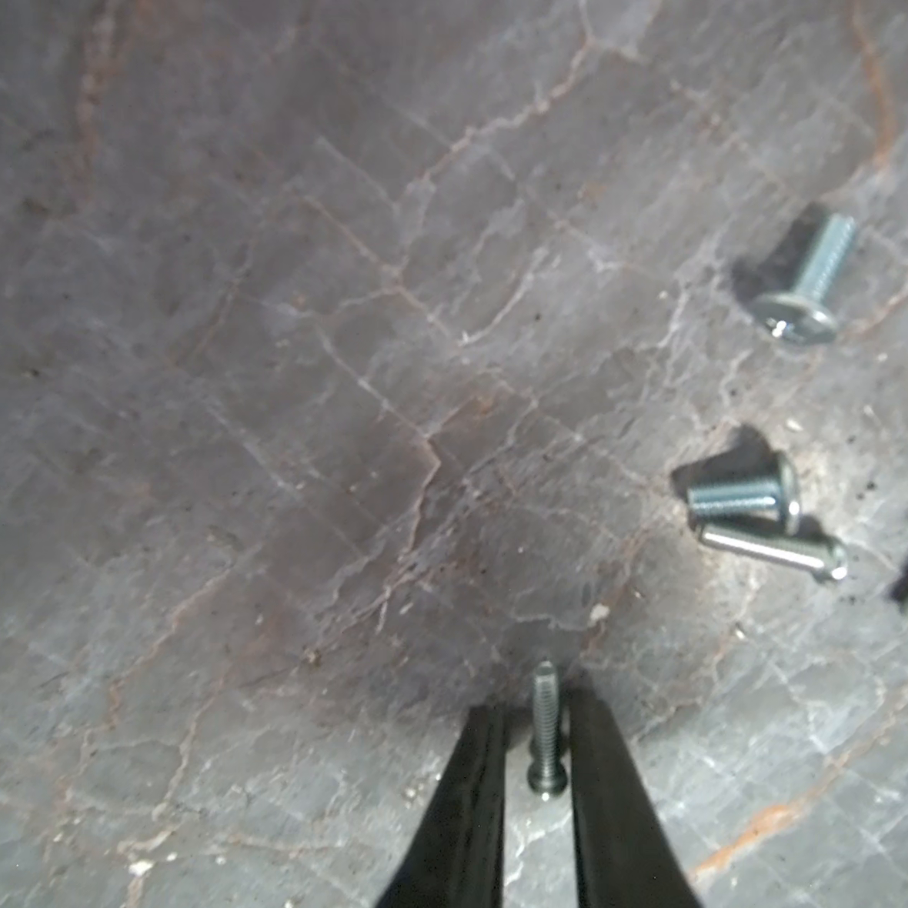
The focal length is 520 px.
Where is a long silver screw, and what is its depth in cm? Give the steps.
Location: (545, 774)
Edge pixels: (537, 665), (549, 797)
Size in the image = sqrt((549 - 537)^2 + (797 - 665)^2) = 133 px
True size ≈ 2.5 cm
Depth = focal length * true size / size in the image = 520 * 2.5 / 133 = 9.8 cm
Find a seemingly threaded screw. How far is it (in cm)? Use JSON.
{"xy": [817, 556], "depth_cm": 8.1}
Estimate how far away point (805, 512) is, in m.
0.084
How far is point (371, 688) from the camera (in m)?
0.094
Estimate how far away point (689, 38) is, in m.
0.067
